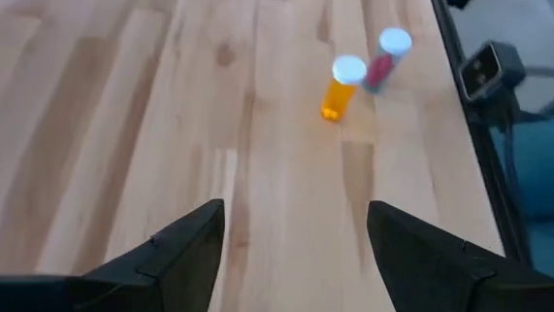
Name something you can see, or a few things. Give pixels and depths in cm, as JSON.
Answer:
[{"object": "orange bottle", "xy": [342, 85], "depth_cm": 26.0}]

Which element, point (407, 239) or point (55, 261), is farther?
point (55, 261)

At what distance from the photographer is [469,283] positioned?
0.061 metres

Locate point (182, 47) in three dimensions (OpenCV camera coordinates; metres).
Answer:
(-0.099, -0.114, 0.329)

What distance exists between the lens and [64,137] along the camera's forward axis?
26.8 cm

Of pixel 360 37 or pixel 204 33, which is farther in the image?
pixel 360 37

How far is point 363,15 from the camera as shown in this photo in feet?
1.258

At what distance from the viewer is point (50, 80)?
0.961 ft

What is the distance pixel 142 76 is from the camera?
1.004 ft

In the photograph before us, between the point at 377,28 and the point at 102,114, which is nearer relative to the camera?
the point at 102,114

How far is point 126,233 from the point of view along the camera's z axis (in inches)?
9.31

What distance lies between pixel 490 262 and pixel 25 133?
0.331 metres

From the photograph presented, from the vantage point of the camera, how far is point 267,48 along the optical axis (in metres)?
0.341

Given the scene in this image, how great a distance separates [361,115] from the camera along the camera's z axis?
1.024ft

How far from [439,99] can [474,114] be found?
37 mm

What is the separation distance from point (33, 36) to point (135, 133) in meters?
0.163

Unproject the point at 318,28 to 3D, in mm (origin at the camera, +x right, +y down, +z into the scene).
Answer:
(48, -146, 363)

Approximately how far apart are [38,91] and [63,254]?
0.518 ft
